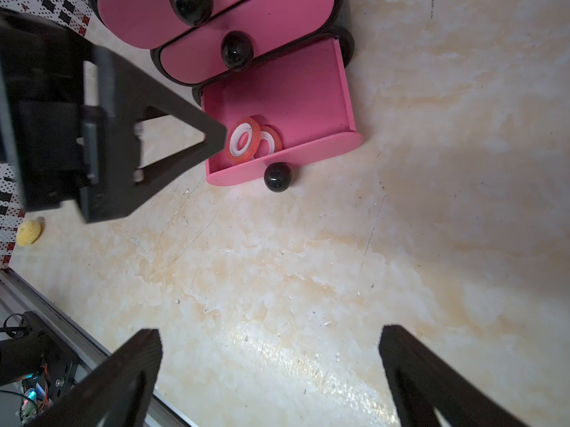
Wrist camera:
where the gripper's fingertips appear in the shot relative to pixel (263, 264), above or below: Below.
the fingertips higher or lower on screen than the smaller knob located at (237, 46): Lower.
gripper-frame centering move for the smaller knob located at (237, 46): 2.8 cm left; 11.5 cm up.
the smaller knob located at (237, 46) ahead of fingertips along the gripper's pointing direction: 19.3 cm.
